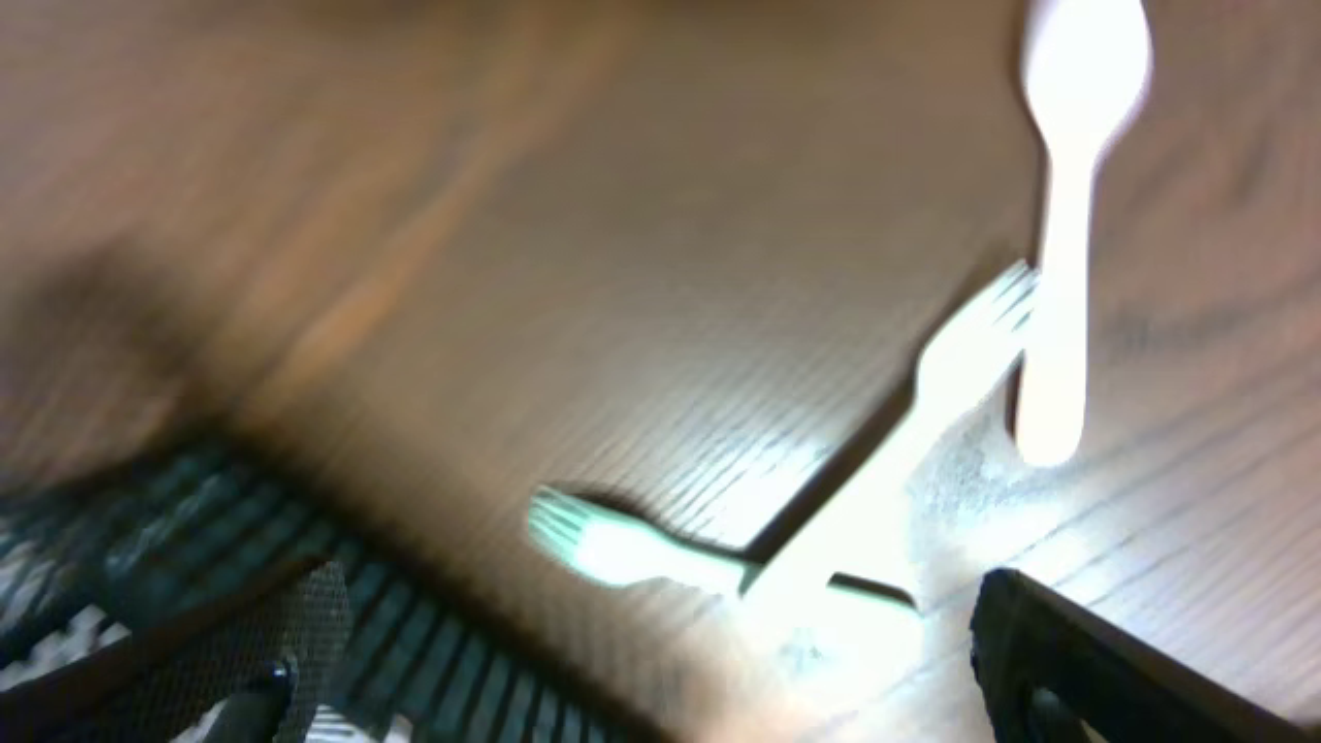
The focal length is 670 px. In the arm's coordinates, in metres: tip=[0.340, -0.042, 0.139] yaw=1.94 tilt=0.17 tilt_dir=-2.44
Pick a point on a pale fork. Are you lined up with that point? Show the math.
Pale fork: pixel (603, 543)
Going straight down, the gripper lands at: (680, 356)
Offset right in the picture ≈ -0.029 m
Offset up in the picture ≈ -0.077 m
Picture right, in the arm's axes = (cos(yaw), sin(yaw)) = (cos(1.94), sin(1.94)) = (-0.361, 0.933)
Picture up, in the arm's axes = (-sin(yaw), cos(yaw)) = (-0.933, -0.361)
Move = offset right · picture right + offset up · picture up = -0.029 · (-0.361, 0.933) + (-0.077) · (-0.933, -0.361) = (0.082, 0.001) m
Target = tip + move = (0.340, -0.042) + (0.082, 0.001) = (0.422, -0.041) m
Distance to move = √(0.082² + 0.001²) = 0.082 m
Lined up (within 0.02 m)? 0.082 ≥ 0.02, so no
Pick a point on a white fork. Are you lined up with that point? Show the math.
White fork: pixel (975, 347)
Going straight down, the gripper lands at: (680, 356)
Offset right in the picture ≈ 0.101 m
Offset up in the picture ≈ 0.006 m
Picture right, in the arm's axes = (cos(yaw), sin(yaw)) = (cos(1.94), sin(1.94)) = (-0.361, 0.933)
Picture up, in the arm's axes = (-sin(yaw), cos(yaw)) = (-0.933, -0.361)
Move = offset right · picture right + offset up · picture up = 0.101 · (-0.361, 0.933) + 0.006 · (-0.933, -0.361) = (-0.042, 0.092) m
Target = tip + move = (0.340, -0.042) + (-0.042, 0.092) = (0.298, 0.050) m
Distance to move = √((-0.042)² + 0.092²) = 0.101 m
Lined up (within 0.02 m)? 0.101 ≥ 0.02, so no
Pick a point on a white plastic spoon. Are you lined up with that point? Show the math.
White plastic spoon: pixel (1088, 40)
Going straight down, the gripper lands at: (680, 356)
Offset right in the picture ≈ 0.120 m
Offset up in the picture ≈ 0.102 m
Picture right, in the arm's axes = (cos(yaw), sin(yaw)) = (cos(1.94), sin(1.94)) = (-0.361, 0.933)
Picture up, in the arm's axes = (-sin(yaw), cos(yaw)) = (-0.933, -0.361)
Move = offset right · picture right + offset up · picture up = 0.120 · (-0.361, 0.933) + 0.102 · (-0.933, -0.361) = (-0.138, 0.075) m
Target = tip + move = (0.340, -0.042) + (-0.138, 0.075) = (0.202, 0.033) m
Distance to move = √((-0.138)² + 0.075²) = 0.157 m
Lined up (within 0.02 m)? 0.157 ≥ 0.02, so no
